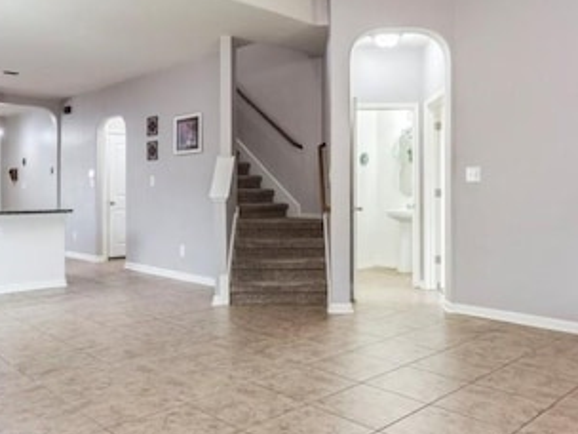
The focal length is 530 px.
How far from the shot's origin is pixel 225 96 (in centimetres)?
541

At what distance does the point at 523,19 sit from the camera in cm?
425

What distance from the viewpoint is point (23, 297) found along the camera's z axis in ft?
18.0

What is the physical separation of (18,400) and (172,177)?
14.0 feet

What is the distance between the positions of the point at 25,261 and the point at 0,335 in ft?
6.63

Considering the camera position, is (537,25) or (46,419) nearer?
(46,419)

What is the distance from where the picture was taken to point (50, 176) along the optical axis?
9570 mm

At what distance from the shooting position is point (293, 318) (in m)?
4.62

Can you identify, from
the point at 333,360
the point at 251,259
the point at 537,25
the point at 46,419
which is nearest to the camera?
the point at 46,419

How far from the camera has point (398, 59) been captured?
6312 mm

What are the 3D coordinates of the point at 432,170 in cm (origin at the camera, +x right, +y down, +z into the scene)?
(161, -54, 603)

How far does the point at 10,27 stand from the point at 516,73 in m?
4.68

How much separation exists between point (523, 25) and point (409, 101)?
207 cm

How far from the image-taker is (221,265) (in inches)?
207

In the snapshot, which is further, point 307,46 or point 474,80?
point 307,46

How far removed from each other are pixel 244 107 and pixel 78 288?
321 cm

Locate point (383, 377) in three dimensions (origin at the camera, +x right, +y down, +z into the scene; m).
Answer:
(0.54, 0.92, 3.17)

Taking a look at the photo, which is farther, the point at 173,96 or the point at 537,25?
the point at 173,96

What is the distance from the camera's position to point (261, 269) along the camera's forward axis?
5403 mm

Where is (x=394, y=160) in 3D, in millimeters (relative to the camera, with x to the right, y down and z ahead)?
(1468, -804, 7471)

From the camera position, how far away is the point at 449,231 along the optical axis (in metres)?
4.78

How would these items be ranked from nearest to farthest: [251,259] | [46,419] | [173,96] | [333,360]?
[46,419] < [333,360] < [251,259] < [173,96]

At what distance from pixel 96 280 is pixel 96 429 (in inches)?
174
